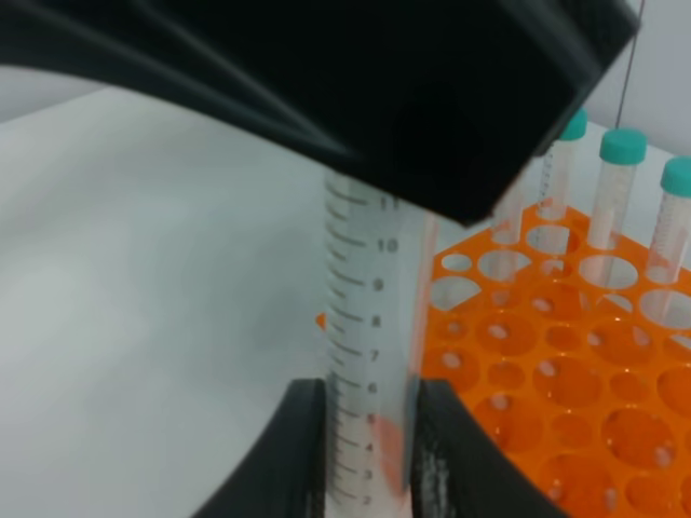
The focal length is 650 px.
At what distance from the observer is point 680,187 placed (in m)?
0.296

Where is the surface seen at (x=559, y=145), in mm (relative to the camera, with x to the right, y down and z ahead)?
(115, -63, 350)

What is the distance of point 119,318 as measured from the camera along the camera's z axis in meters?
0.420

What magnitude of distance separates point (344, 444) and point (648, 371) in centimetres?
23.4

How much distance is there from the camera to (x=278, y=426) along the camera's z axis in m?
0.101

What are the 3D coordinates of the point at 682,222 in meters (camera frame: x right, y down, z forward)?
(0.160, -0.019, 0.311)

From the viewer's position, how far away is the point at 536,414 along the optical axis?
0.288 m

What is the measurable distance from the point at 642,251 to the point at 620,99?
279 millimetres

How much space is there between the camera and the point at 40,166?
0.575 meters

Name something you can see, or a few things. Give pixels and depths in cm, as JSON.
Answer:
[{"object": "tube", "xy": [365, 314], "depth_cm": 10.2}]

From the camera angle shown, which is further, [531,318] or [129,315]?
[129,315]

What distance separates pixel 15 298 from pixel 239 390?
0.592ft

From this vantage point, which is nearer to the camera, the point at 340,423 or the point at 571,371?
the point at 340,423

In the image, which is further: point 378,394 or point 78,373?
point 78,373

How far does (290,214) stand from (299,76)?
43.4 cm

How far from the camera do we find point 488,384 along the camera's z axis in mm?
307

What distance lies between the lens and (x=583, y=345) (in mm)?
315

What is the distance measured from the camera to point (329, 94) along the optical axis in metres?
0.074
